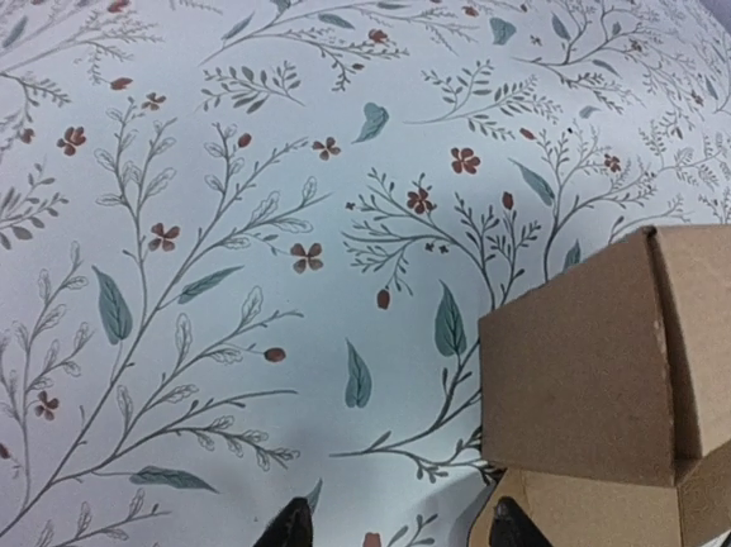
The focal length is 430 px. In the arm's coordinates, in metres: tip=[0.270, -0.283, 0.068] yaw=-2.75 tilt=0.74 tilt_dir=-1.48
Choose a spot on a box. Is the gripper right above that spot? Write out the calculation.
Box: at (631, 370)
Going straight down, the gripper lands at: (357, 479)
Error right in the image ≈ 0.054 m
Error up in the image ≈ 0.035 m
Image right, in the arm's axes = (cos(yaw), sin(yaw)) = (cos(-2.75), sin(-2.75)) = (-0.924, -0.382)
Image up, in the arm's axes = (-sin(yaw), cos(yaw)) = (0.382, -0.924)
Move = error right * image right + error up * image up = 0.054 * (-0.924, -0.382) + 0.035 * (0.382, -0.924) = (-0.037, -0.053) m
New position = tip + move = (0.270, -0.283) + (-0.037, -0.053) = (0.233, -0.336) m
Length of the move = sqrt((-0.037)^2 + (-0.053)^2) = 0.065 m
Lined up (within 0.02 m)? 0.065 >= 0.02, so no
